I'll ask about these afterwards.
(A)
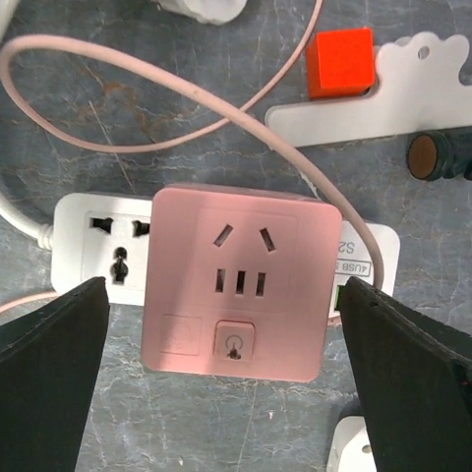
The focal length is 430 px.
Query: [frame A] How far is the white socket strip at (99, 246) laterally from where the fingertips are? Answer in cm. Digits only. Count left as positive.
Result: 5.7
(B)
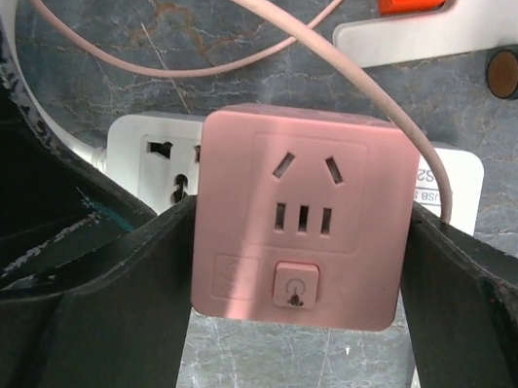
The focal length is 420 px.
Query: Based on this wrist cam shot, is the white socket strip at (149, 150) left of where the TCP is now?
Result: yes
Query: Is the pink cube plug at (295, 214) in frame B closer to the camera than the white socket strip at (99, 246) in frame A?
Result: yes
